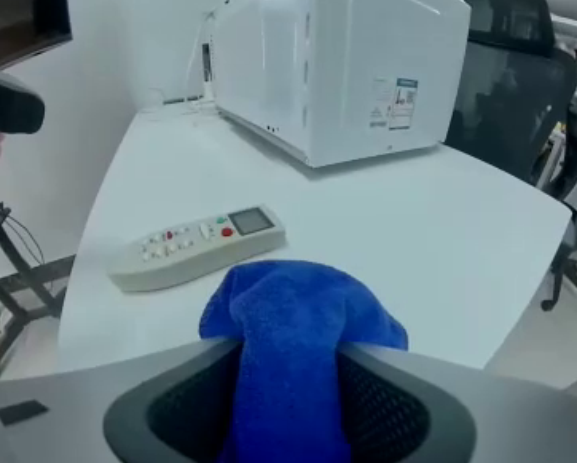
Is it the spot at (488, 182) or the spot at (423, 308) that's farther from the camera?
The more distant is the spot at (488, 182).
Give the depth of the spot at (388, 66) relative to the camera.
It's roughly 228 mm from the lens.
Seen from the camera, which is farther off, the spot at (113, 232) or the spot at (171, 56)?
That's the spot at (171, 56).
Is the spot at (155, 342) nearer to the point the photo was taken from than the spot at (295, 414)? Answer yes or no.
no
